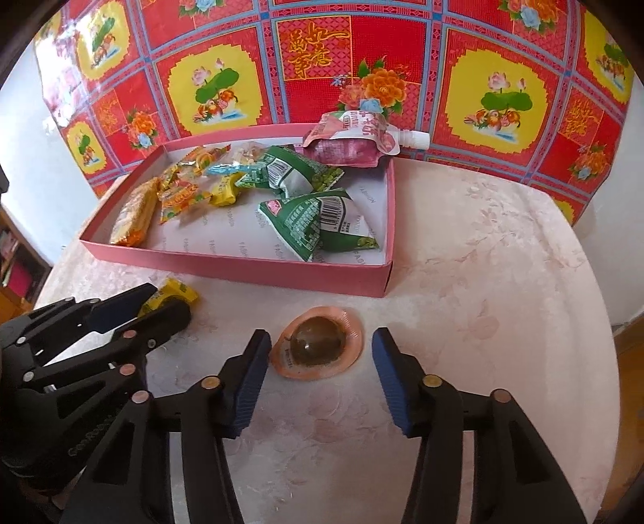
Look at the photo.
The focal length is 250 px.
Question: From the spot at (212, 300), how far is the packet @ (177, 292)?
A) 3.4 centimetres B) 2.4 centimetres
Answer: B

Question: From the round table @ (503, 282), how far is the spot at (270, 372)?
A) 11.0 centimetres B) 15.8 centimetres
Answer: B

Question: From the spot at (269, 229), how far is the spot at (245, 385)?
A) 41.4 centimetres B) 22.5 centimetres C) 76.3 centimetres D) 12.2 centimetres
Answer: D

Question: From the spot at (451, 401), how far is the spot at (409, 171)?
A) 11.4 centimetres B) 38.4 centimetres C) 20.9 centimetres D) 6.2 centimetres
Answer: C

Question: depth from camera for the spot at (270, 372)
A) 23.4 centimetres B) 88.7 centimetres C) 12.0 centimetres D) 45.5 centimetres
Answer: C

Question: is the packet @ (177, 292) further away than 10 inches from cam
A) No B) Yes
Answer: A

